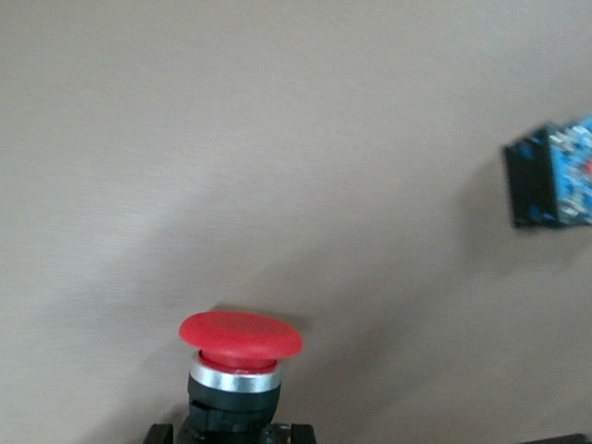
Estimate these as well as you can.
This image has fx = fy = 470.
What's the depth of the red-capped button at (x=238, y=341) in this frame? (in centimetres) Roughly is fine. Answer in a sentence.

Relative to the camera, the red-capped button at (x=238, y=341) sits at a depth of 13 centimetres.

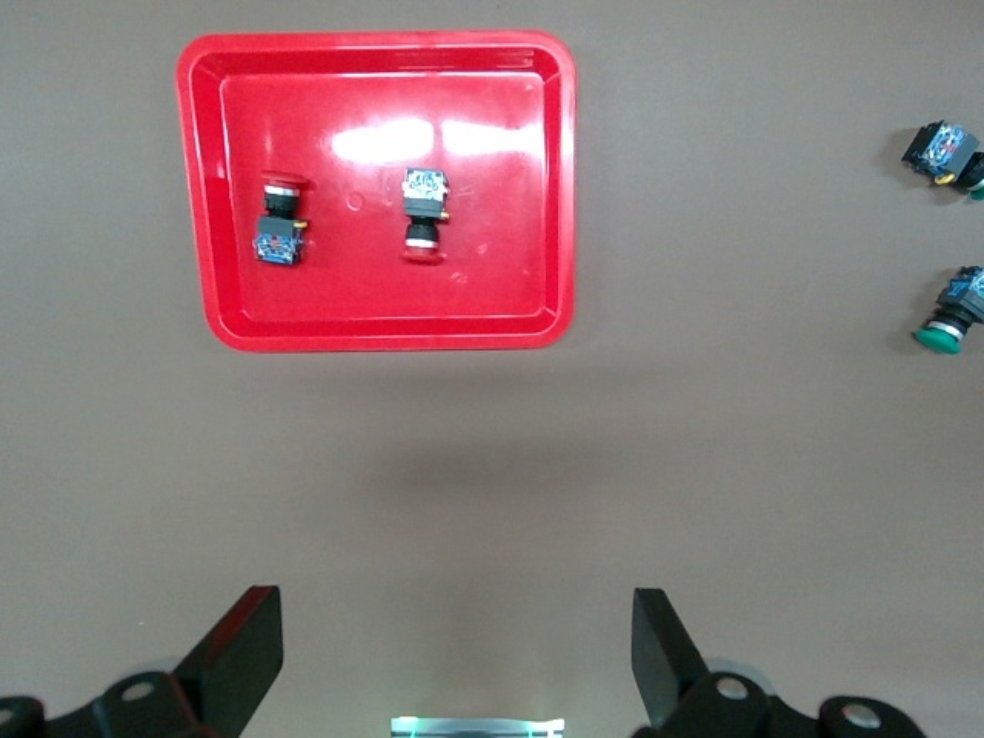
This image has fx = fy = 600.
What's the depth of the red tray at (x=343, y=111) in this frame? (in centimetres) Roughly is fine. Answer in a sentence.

Relative to the camera, the red tray at (x=343, y=111) sits at a depth of 52 centimetres.

